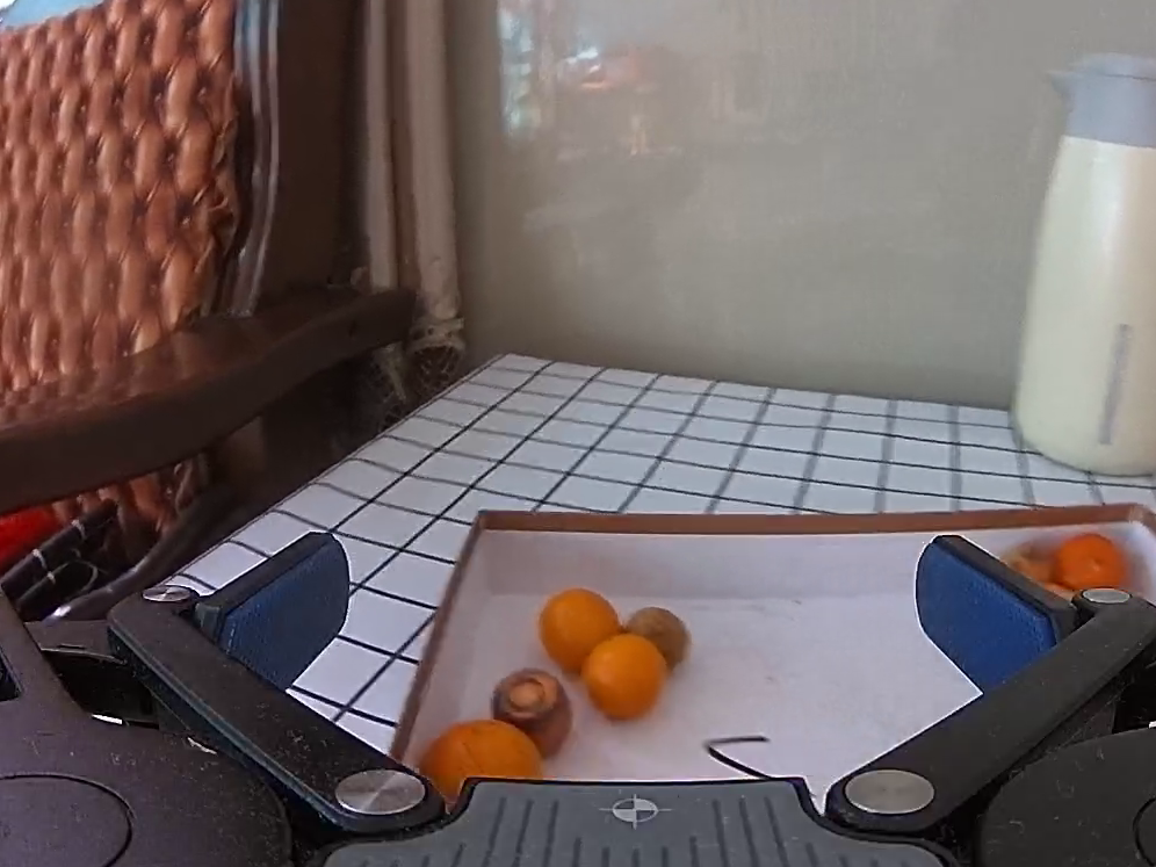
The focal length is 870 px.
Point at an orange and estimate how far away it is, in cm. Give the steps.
Position in the image: (575, 618)
Edges: (546, 651), (603, 596)
Apparent span = sqrt((603 - 546)**2 + (651 - 596)**2) = 79 px
True span ~ 3.2 cm
Depth = focal length * true span / apparent span = 870 * 3.2 / 79 = 35.2 cm
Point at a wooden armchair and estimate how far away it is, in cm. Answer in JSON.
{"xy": [110, 188], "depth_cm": 63.3}
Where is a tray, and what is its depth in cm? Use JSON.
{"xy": [813, 655], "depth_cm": 35.2}
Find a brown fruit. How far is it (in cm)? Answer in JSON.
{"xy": [665, 628], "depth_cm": 33.7}
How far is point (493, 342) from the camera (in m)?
0.80
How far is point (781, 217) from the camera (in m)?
0.68
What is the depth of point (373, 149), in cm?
71.3
